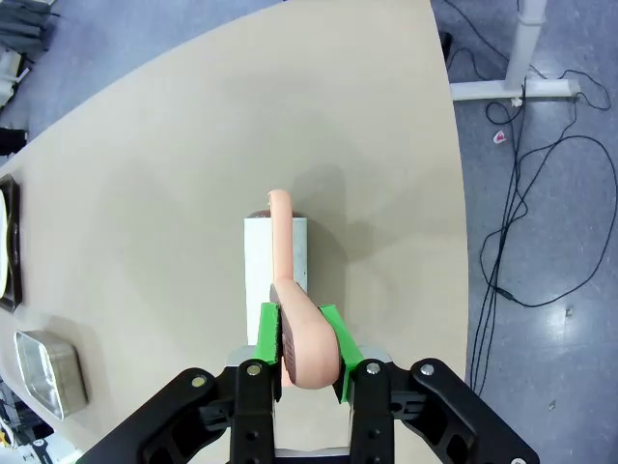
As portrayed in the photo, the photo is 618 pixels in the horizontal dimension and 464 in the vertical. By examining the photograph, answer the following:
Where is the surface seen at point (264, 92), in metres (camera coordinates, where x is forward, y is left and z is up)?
(0.292, 0.042, 0.129)

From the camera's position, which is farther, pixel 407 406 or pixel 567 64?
pixel 567 64

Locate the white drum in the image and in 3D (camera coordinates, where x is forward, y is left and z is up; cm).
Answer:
[257,268], at (22.1, 3.4, -2.0)

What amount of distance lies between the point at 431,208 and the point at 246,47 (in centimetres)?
22.8

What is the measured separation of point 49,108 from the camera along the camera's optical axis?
85.79 inches

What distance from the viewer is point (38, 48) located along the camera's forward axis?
7.616 ft

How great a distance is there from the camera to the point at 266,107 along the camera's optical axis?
291mm

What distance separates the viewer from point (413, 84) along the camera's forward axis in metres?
0.240

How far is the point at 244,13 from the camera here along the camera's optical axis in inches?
53.38

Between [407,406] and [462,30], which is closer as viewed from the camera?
[407,406]

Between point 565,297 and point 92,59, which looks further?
point 92,59

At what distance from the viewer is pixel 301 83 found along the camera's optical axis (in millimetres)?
277

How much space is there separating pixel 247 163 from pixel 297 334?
0.693 ft

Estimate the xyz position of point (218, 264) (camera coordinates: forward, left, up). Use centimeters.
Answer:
(31.2, 8.4, -2.5)

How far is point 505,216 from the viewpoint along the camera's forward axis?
93.8cm

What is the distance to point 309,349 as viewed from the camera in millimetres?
113

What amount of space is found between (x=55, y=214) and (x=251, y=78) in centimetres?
39.9

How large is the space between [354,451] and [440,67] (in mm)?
257
